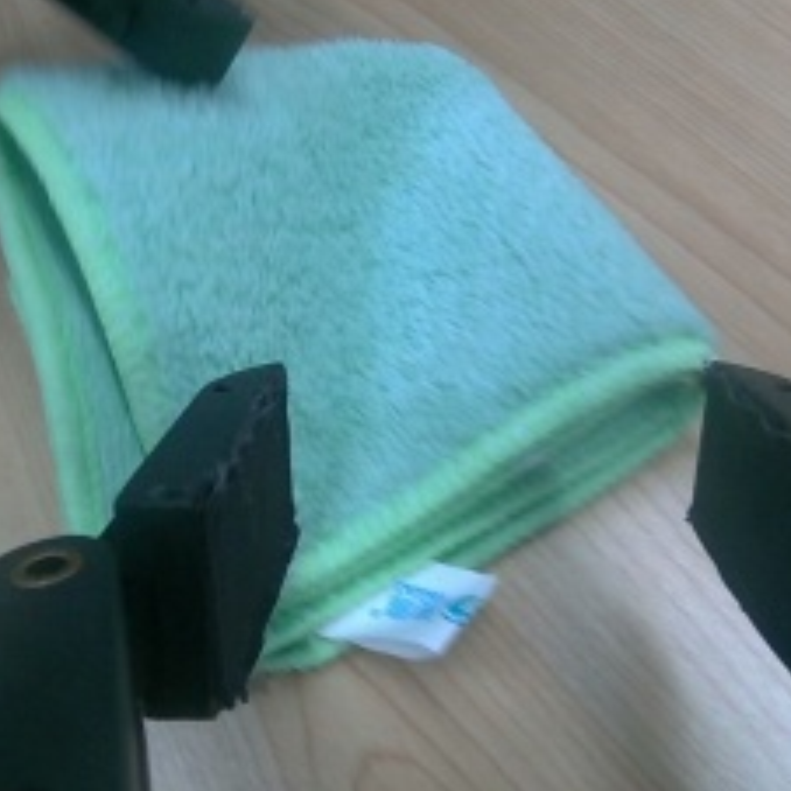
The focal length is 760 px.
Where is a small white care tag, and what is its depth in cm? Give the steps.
Pixel: (407, 624)
Opposite edges: (368, 650), (490, 574)
Size in the image = √((490 − 368)² + (650 − 574)²) = 144 px
Physical size ≈ 2.4 cm
Distance from the camera = focal length × physical size / size in the image = 760 × 2.4 / 144 = 12.7 cm
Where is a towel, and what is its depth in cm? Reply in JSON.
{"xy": [323, 218], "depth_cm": 16.2}
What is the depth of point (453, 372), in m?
0.139
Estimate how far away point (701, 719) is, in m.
0.130
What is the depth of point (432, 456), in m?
0.128
